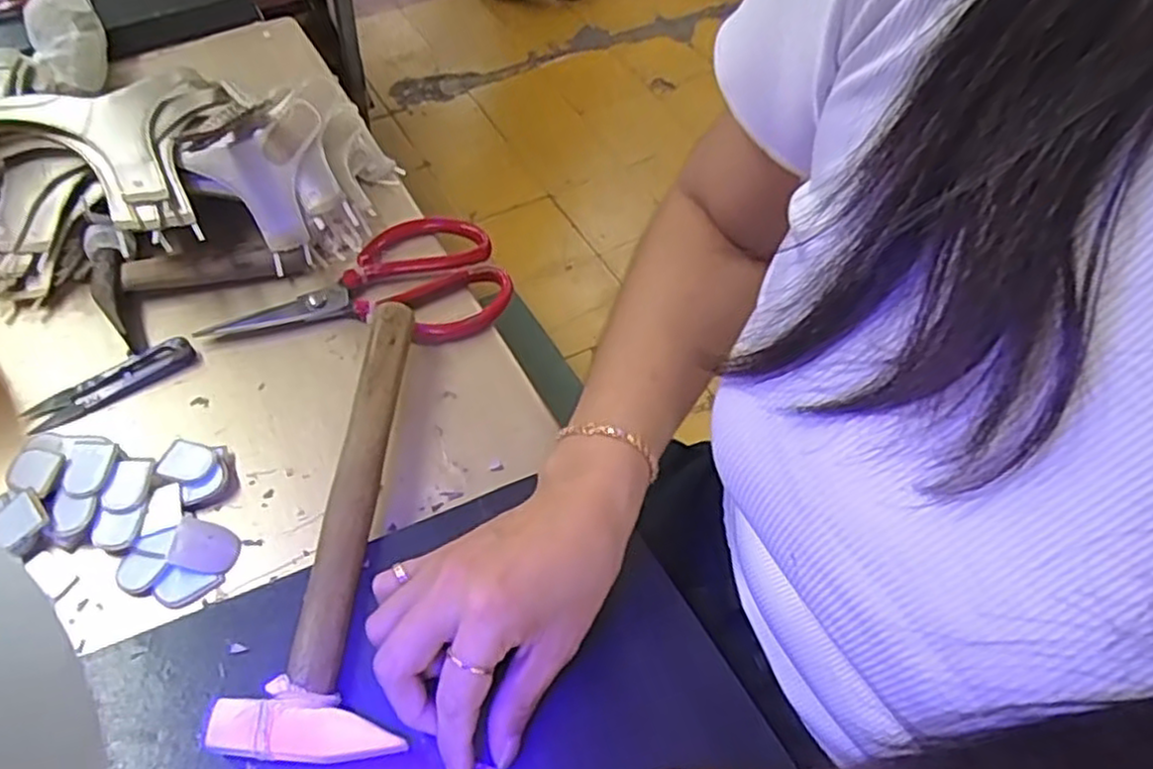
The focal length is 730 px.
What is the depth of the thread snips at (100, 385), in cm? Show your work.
Edge pixels: (26, 426), (194, 346)
Physical size ≈ 11.1 cm
Apparent size = √((194 − 26)² + (426 − 346)²) = 186 px
Depth = focal length × physical size / apparent size = 730 × 11.1 / 186 = 43.6 cm
